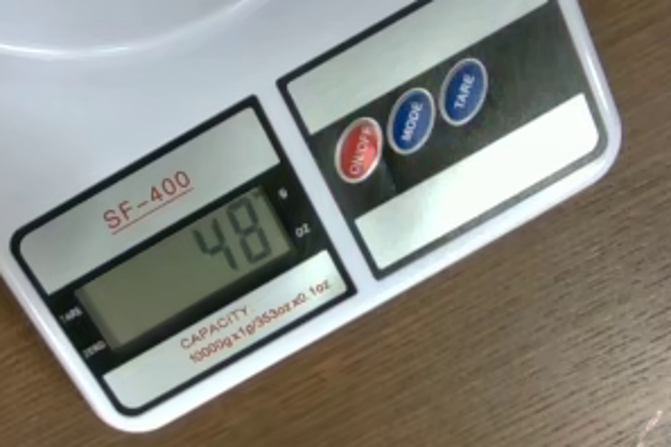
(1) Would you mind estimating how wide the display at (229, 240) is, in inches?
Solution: around 0.7 inches
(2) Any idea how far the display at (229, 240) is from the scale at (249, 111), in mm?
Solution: around 31 millimetres
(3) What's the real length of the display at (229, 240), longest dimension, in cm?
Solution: around 5.2 centimetres
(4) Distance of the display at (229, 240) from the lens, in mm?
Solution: around 180 millimetres
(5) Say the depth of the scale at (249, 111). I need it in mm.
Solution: around 172 millimetres
